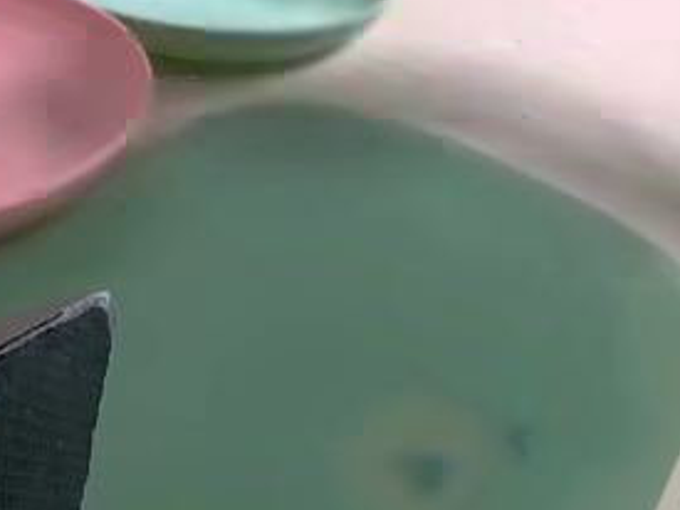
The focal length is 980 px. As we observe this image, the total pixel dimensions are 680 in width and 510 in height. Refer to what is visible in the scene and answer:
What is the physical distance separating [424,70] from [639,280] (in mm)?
156

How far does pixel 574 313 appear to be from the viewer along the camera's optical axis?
31.6cm

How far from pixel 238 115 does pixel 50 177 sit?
8.9 cm

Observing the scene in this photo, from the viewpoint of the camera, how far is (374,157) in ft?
1.228

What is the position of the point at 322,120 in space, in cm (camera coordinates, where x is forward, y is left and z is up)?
(39.0, 0.7, 5.4)

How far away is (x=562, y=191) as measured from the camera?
37.6 cm

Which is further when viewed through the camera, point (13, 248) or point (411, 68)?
point (411, 68)

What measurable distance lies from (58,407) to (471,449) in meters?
0.190

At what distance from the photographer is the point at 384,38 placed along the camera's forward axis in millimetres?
464

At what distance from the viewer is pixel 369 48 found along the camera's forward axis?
1.481ft

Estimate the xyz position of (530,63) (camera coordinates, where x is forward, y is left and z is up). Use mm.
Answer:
(465, -91, 92)

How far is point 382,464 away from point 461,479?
2.1 centimetres

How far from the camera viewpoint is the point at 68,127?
34.5 cm

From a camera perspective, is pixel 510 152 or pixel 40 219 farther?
pixel 510 152

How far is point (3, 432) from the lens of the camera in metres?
0.076

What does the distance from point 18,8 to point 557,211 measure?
228mm

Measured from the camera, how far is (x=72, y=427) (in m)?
0.091

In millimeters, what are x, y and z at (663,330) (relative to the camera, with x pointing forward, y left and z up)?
(316, -106, -25)

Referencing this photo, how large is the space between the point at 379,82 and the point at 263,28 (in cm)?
5.7

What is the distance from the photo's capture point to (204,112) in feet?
1.249
